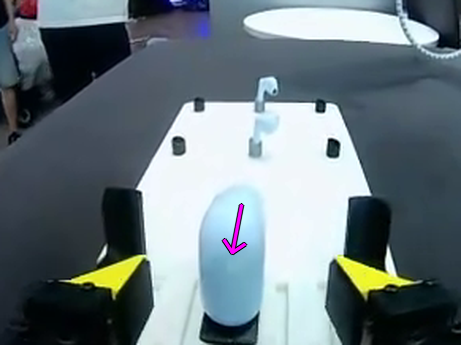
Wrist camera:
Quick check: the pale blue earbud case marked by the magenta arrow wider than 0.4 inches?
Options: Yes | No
Yes
